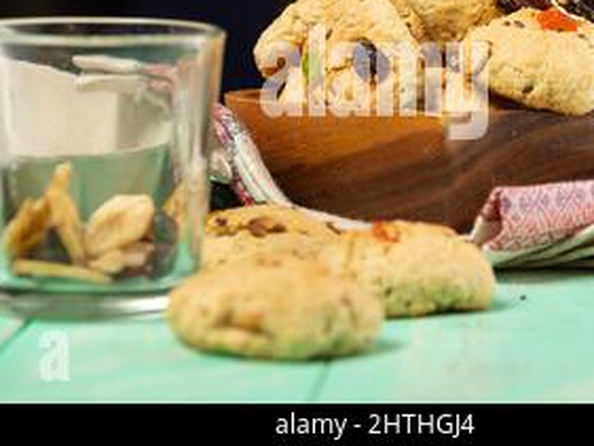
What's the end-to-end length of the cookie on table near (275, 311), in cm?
6.6 cm
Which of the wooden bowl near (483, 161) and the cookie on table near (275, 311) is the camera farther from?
the wooden bowl
